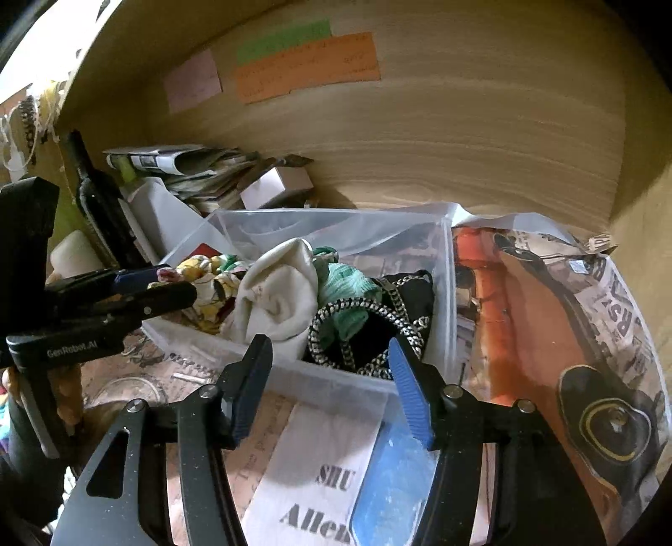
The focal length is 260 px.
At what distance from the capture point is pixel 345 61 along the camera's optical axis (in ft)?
0.711

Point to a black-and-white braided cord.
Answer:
(357, 332)

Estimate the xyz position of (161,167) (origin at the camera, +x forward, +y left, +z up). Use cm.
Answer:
(26.4, 22.1, 14.4)

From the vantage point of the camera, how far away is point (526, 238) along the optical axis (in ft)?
0.854

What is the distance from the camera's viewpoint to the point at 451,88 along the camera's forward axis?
19.6 centimetres

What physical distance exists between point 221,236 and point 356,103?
8.85 inches

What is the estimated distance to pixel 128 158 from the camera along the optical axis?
0.264 metres

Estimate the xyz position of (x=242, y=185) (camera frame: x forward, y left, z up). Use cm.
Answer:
(30.1, 11.0, 11.6)

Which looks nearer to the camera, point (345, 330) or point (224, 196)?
point (345, 330)

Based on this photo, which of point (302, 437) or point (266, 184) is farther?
point (266, 184)

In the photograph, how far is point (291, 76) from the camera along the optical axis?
0.820ft

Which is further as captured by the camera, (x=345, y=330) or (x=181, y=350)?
(x=181, y=350)

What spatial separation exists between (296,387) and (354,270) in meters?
0.086

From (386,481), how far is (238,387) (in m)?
0.118

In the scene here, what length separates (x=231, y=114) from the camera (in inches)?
12.38

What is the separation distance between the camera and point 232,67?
0.256m

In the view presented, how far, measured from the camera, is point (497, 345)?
0.176 metres

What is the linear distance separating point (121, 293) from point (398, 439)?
0.766ft
